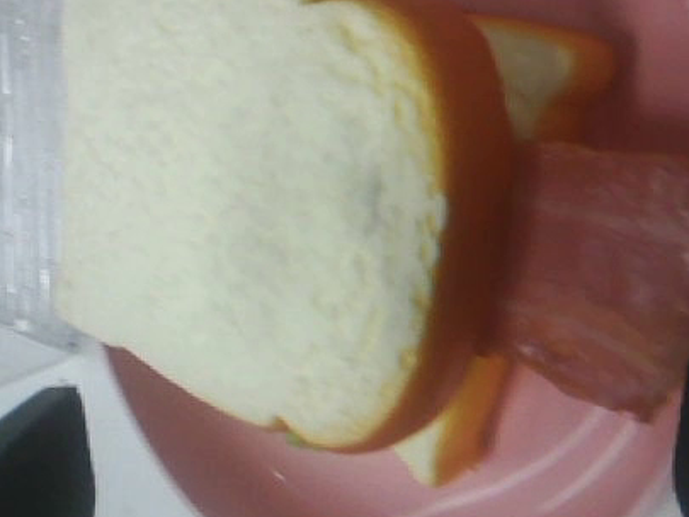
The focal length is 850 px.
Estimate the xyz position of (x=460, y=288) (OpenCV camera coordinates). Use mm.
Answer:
(21, 5, 154)

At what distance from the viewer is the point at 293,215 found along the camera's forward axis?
0.17m

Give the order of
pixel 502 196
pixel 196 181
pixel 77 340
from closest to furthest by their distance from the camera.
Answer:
pixel 502 196
pixel 196 181
pixel 77 340

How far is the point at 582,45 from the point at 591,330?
5.5 cm

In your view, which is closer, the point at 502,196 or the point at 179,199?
the point at 502,196

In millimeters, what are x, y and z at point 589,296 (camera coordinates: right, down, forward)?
(44, 7, 151)

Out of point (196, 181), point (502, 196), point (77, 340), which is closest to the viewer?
point (502, 196)

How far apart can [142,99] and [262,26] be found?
0.143ft

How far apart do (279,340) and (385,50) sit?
6.6cm

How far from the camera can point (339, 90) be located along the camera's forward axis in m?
0.15

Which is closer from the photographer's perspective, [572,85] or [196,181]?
[572,85]

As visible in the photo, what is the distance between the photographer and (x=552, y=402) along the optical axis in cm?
19.6

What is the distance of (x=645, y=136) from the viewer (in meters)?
0.17

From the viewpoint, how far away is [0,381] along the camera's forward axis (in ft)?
1.06

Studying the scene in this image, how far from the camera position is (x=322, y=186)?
0.530 ft

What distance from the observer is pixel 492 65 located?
164 millimetres

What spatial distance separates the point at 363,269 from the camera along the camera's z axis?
0.16 m

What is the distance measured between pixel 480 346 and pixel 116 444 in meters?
0.21

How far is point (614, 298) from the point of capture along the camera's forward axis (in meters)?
0.15

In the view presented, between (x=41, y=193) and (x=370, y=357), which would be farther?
(x=41, y=193)

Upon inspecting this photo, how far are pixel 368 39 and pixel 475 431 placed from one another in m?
0.10

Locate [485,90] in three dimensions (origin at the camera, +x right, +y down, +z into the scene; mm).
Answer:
(26, -31, 155)

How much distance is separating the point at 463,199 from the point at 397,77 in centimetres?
2.4
